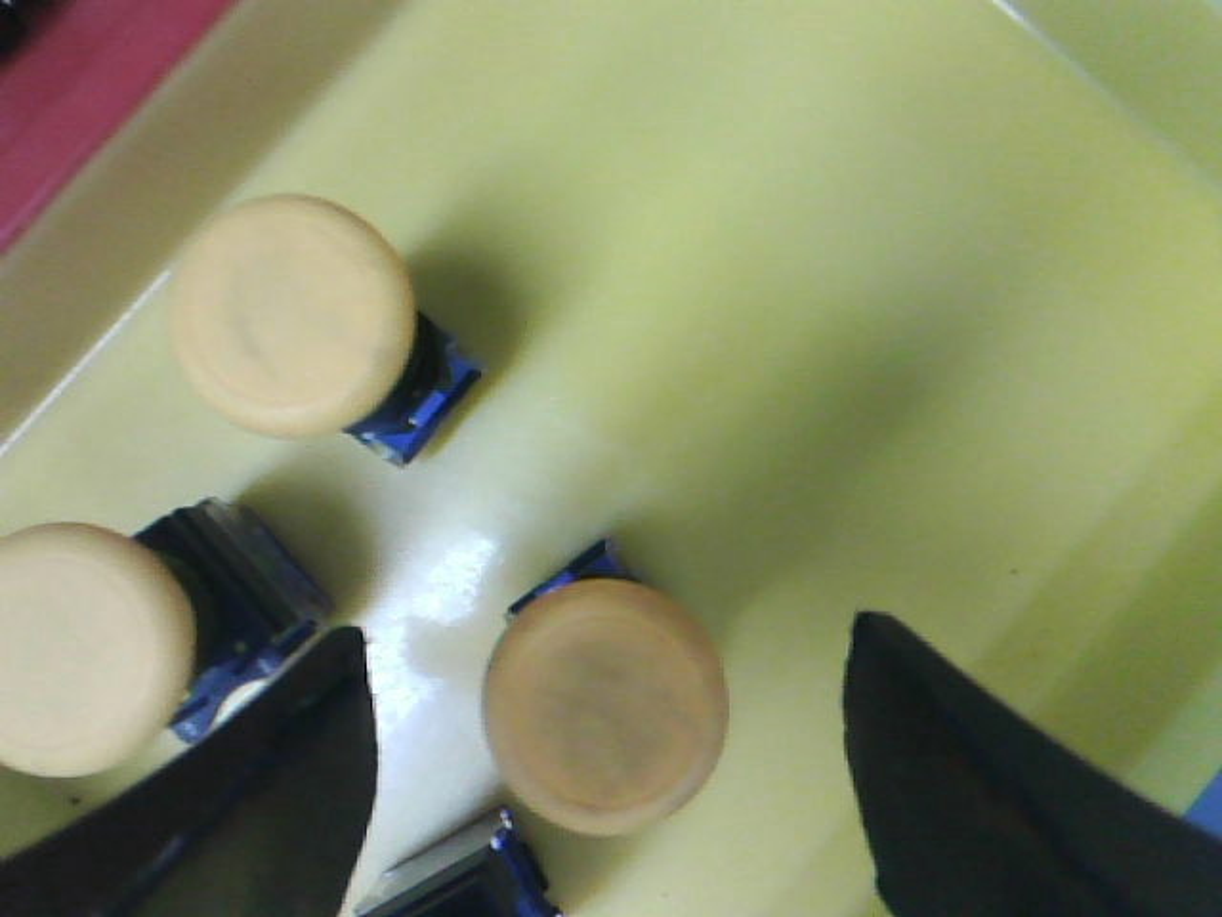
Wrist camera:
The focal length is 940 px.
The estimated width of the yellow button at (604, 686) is 3.6 cm.
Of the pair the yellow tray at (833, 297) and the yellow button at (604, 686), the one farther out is the yellow tray.
